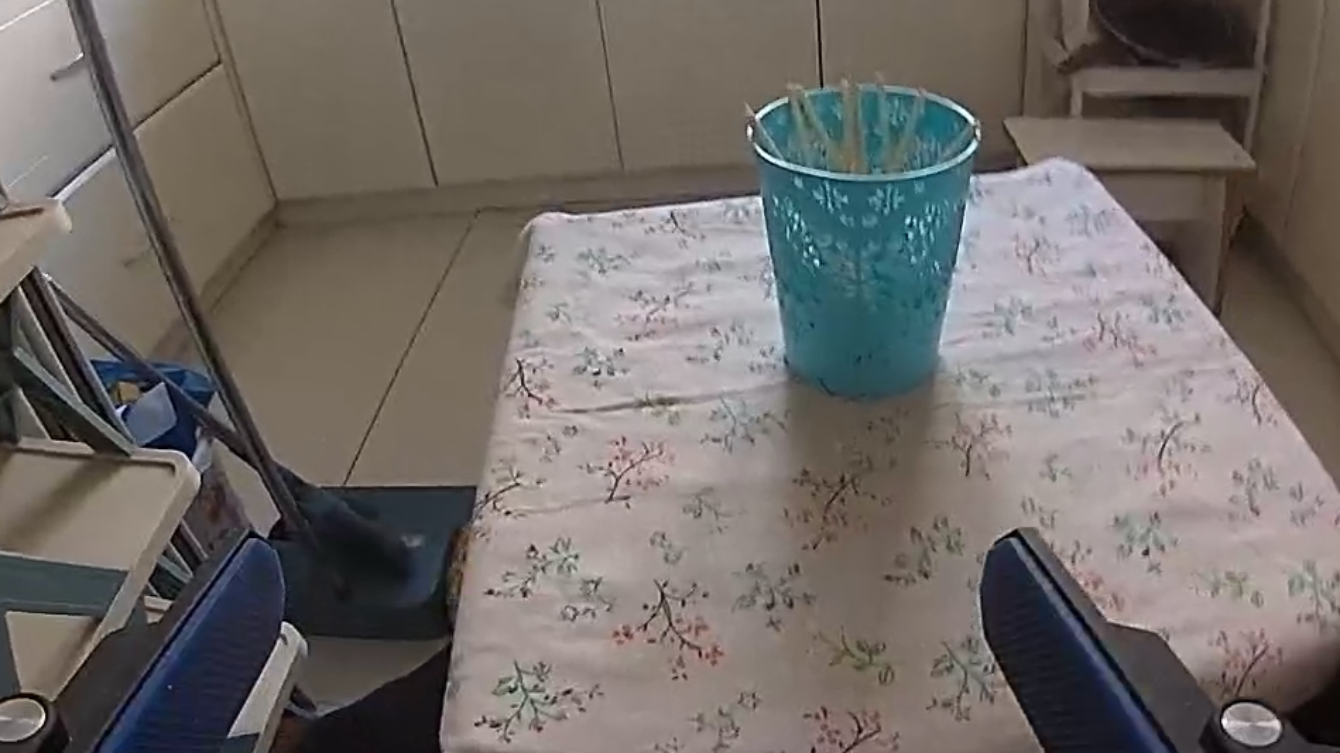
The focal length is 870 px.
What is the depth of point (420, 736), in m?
0.365
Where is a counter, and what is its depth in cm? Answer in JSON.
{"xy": [915, 619], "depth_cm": 38.2}
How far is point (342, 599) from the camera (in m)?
0.876
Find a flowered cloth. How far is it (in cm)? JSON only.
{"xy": [747, 505], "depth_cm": 46.4}
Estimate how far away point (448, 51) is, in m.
1.508
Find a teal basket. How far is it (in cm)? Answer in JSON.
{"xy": [862, 256], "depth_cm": 45.7}
